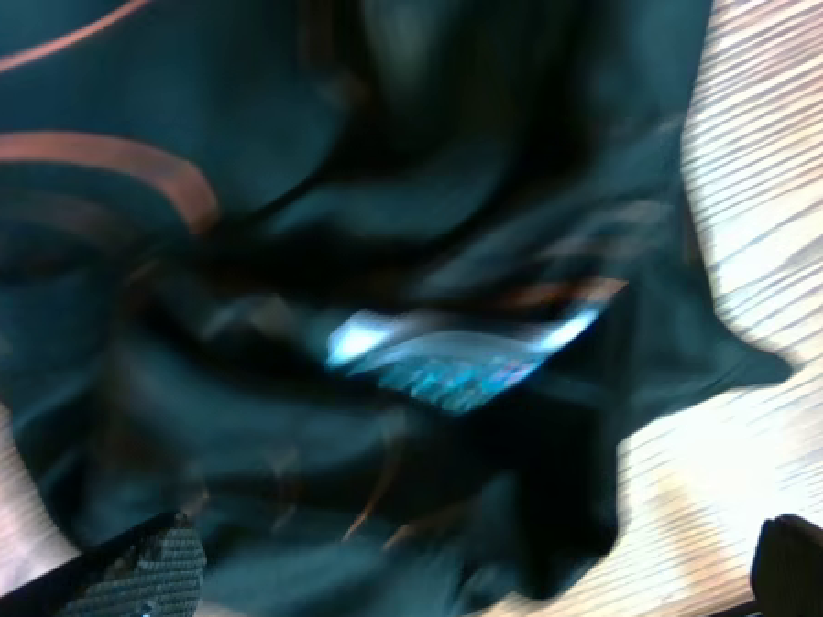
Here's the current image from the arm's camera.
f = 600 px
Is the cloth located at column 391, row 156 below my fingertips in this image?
No.
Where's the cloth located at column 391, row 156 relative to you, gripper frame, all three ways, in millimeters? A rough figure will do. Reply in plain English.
Expressed in the hand's own frame, the displacement to the cloth is 20 millimeters to the left, 50 millimeters up and 67 millimeters forward.
